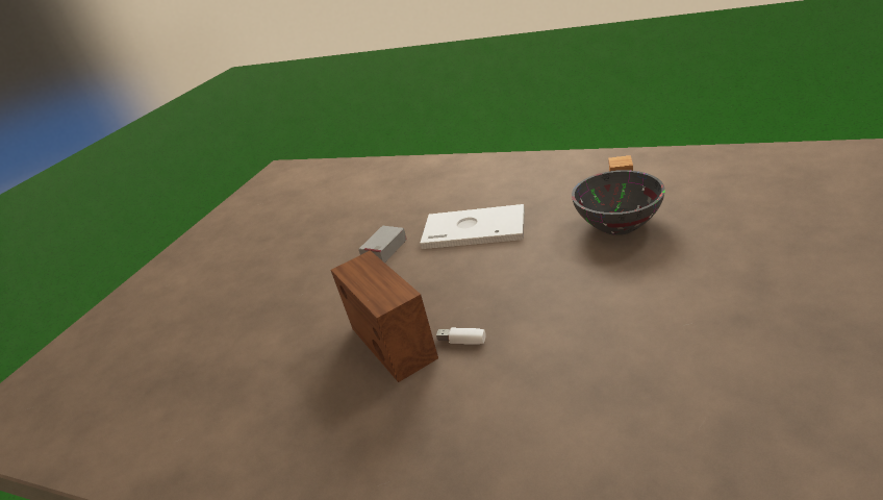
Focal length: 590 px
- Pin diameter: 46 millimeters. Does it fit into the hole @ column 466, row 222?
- No
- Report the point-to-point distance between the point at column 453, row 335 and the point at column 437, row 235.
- 177 millimeters
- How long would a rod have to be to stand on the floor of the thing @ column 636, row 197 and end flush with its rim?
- 34 millimeters
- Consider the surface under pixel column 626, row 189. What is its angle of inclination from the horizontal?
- 60 deg
